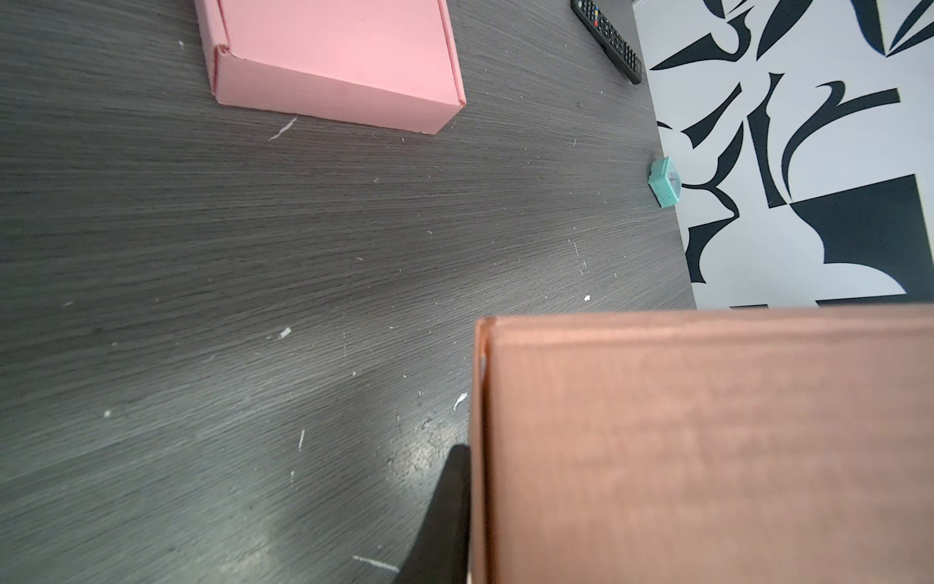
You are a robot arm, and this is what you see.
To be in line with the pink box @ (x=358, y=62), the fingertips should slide 7.0 centimetres left.
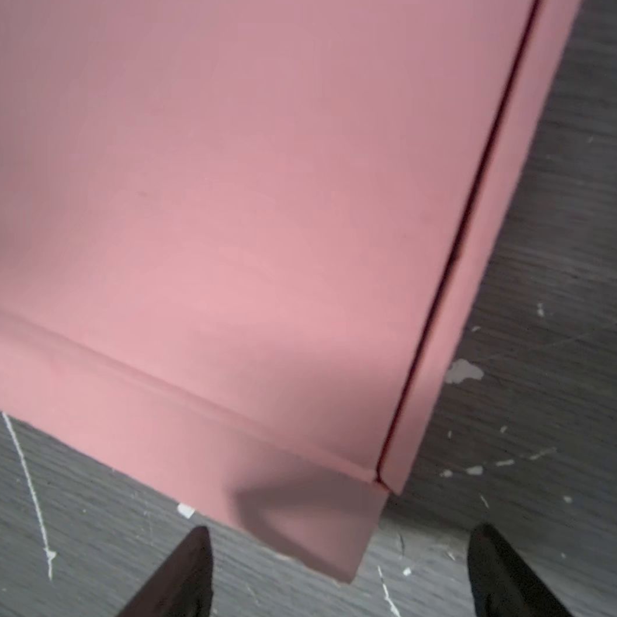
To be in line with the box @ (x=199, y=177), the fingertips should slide 3.0 centimetres left.
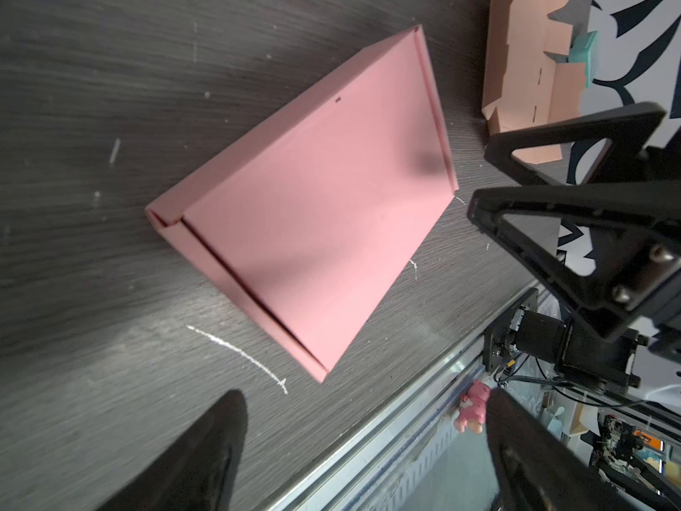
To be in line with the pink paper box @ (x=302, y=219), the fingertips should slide 2.4 centimetres left.
